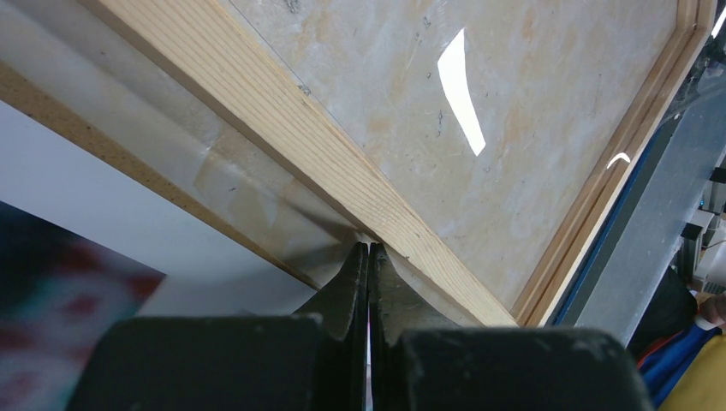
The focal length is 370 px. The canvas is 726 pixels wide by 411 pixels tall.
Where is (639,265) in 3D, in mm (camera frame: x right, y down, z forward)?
(398, 89, 538)

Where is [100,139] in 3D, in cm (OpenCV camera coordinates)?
(-6.2, -1.5, 8.4)

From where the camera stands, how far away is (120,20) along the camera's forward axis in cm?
7.7

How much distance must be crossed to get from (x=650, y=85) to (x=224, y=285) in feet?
1.227

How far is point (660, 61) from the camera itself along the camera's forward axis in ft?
1.050

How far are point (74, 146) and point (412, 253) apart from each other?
4.41 inches

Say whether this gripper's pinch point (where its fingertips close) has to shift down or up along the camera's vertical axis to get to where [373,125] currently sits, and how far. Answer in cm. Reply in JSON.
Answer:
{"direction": "up", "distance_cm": 4.9}

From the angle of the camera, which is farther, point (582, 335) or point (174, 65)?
point (174, 65)

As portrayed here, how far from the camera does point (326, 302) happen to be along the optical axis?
8.7cm

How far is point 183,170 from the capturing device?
9.8 centimetres

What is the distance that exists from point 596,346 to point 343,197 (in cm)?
9.4

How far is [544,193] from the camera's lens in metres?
0.254

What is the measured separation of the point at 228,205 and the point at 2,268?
50mm

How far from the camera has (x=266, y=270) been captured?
0.122m

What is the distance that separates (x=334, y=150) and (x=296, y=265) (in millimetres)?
47

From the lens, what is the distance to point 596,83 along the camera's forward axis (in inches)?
10.01

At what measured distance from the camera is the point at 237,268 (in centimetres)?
11.5

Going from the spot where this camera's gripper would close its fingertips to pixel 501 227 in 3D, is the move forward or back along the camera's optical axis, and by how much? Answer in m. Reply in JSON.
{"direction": "forward", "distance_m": 0.080}

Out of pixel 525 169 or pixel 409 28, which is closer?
pixel 409 28

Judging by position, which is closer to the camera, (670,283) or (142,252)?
(142,252)

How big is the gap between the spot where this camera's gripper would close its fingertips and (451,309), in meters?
0.080

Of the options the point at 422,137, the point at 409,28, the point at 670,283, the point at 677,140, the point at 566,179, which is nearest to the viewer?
the point at 409,28

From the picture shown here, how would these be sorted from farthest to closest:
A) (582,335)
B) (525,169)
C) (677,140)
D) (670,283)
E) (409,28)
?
(670,283)
(677,140)
(525,169)
(409,28)
(582,335)

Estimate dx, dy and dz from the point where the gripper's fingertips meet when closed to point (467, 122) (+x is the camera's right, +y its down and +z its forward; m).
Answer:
(0.046, -0.058, 0.024)

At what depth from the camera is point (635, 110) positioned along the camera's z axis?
31.2cm

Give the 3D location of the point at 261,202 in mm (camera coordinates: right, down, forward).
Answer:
(-34, -1, 116)

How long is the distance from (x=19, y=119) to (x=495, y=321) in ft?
0.769
